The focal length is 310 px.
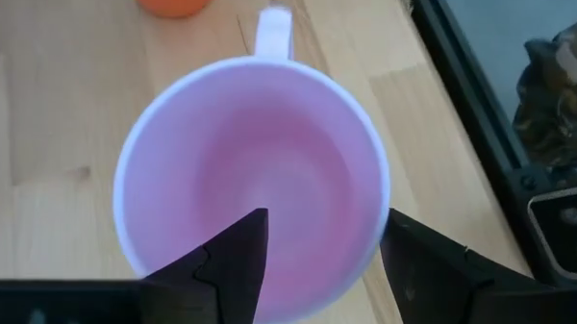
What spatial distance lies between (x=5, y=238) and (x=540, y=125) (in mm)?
351

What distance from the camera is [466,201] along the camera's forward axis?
19.0 cm

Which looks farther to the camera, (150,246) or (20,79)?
(20,79)

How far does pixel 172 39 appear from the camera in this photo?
0.232m

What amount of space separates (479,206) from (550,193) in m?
0.036

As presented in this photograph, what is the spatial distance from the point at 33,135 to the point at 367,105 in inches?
8.91

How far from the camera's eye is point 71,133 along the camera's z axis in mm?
211

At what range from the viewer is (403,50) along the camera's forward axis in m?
0.225

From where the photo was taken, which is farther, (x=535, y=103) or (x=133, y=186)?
(x=535, y=103)

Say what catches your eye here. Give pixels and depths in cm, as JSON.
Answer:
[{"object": "handle", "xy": [273, 27], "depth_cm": 12.7}, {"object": "lilac mug", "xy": [251, 176], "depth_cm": 15.3}]

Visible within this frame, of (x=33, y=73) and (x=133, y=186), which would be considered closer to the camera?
(x=133, y=186)

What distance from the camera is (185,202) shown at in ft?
0.404

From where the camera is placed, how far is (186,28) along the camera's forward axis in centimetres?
23.5

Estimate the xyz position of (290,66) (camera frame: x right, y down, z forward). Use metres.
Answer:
(0.001, -0.032, 0.105)

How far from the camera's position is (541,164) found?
0.631 feet

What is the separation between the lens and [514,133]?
7.98 inches

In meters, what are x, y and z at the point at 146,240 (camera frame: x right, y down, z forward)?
(-0.044, 0.025, 0.097)

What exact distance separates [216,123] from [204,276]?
7.7 centimetres
